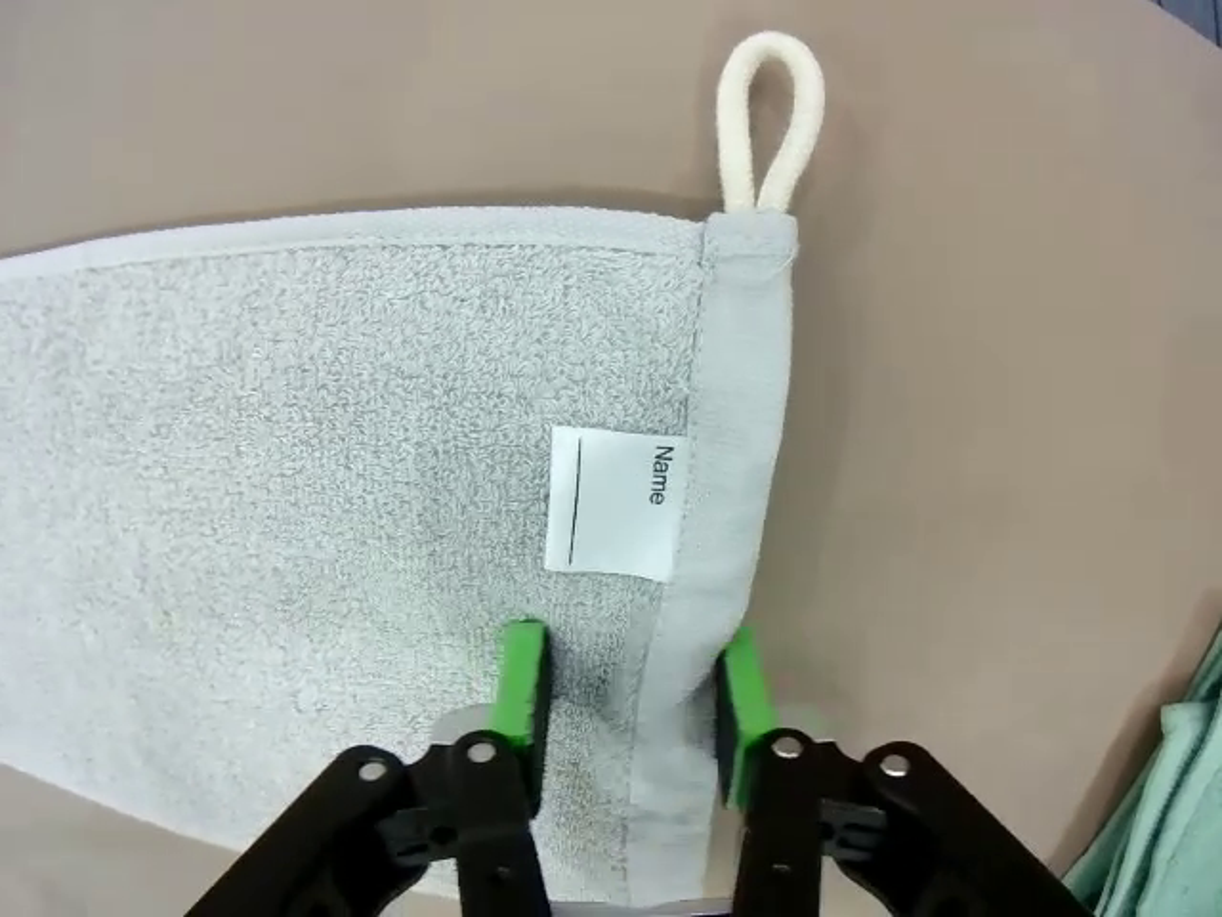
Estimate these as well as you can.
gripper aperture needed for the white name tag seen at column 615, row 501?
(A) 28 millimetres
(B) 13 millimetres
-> (A) 28 millimetres
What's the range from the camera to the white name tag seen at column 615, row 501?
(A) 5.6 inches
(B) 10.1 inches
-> (A) 5.6 inches
